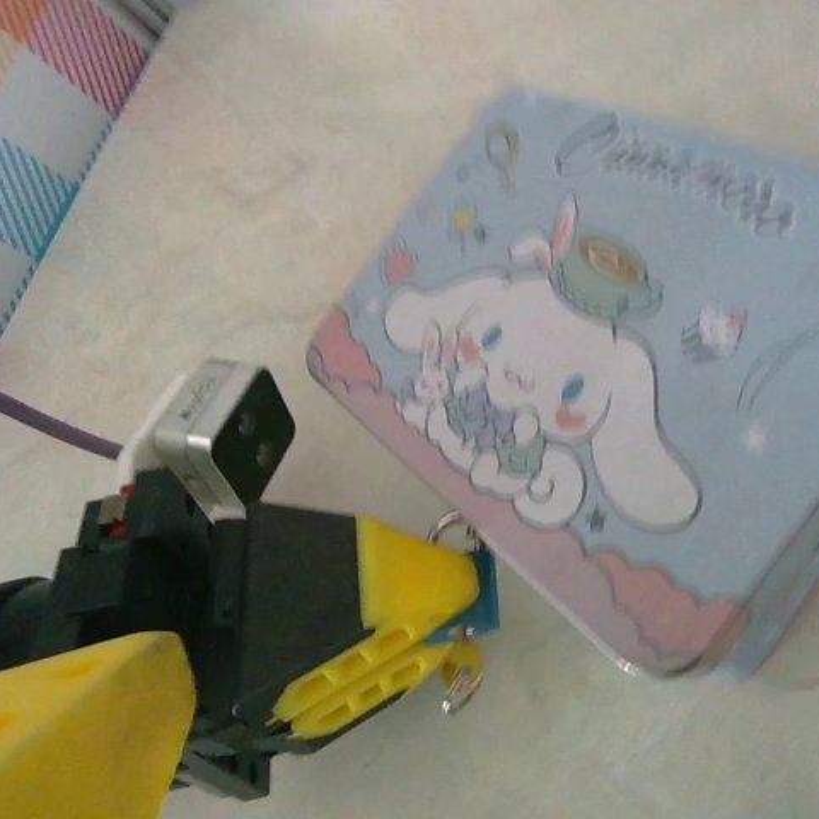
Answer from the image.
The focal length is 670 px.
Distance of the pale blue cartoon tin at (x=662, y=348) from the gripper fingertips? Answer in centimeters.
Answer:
10.2
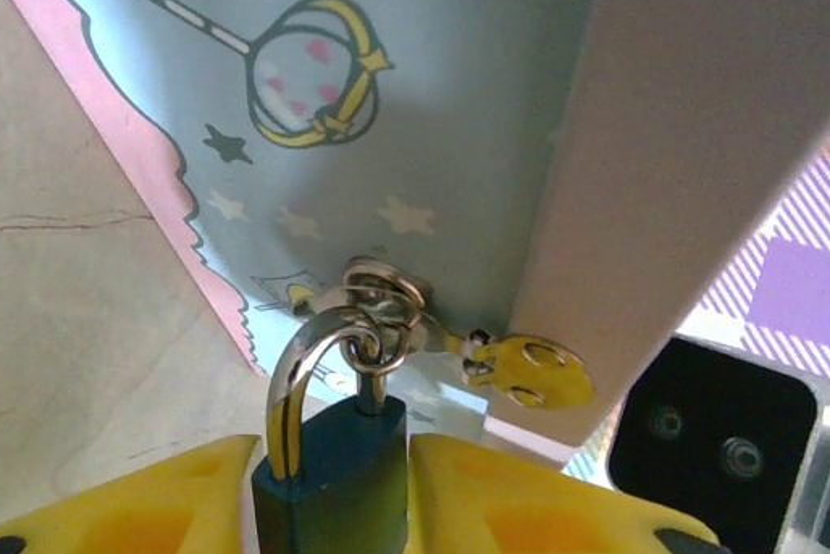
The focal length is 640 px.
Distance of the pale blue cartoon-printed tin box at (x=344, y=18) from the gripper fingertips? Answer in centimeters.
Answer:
6.5
